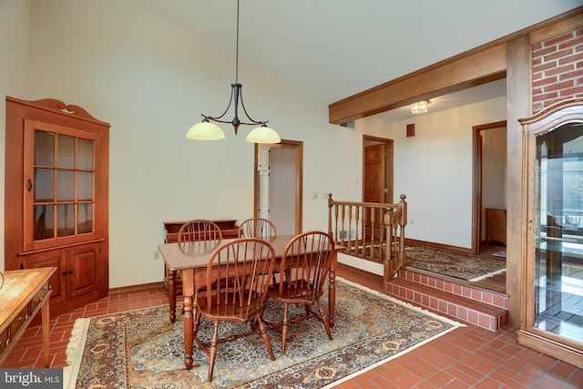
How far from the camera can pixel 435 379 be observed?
6.31 ft

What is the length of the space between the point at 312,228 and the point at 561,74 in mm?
3713

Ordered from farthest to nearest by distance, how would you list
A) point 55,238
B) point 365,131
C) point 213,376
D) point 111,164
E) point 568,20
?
point 365,131, point 111,164, point 55,238, point 568,20, point 213,376

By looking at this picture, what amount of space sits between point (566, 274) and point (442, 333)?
1.16m

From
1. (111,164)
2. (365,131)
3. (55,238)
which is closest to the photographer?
(55,238)

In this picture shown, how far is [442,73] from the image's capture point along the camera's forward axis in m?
3.25

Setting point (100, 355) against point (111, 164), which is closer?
point (100, 355)

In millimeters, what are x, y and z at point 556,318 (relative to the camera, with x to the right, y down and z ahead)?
(2199, 1029, 2373)

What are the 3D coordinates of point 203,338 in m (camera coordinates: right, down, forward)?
(-0.75, 1.23, 2.44)

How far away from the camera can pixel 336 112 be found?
16.7ft

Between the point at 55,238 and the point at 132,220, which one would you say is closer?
the point at 55,238

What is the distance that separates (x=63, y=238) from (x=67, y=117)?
124 centimetres

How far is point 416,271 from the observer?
3.58 metres

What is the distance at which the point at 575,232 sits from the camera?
2393 millimetres

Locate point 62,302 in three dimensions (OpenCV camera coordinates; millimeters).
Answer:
(-2325, 1100, 2898)

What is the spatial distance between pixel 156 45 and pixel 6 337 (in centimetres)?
363

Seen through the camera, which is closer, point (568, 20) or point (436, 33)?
point (568, 20)

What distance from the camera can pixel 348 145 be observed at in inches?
220

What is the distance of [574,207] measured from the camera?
2.38 meters

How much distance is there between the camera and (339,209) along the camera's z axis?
18.0 ft

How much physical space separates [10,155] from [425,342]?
3897 millimetres

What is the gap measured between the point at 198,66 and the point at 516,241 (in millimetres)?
4343

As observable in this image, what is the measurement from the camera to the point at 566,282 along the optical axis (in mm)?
2447
